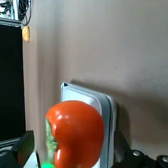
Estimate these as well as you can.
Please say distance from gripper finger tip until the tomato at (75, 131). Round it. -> That's about 2 cm.
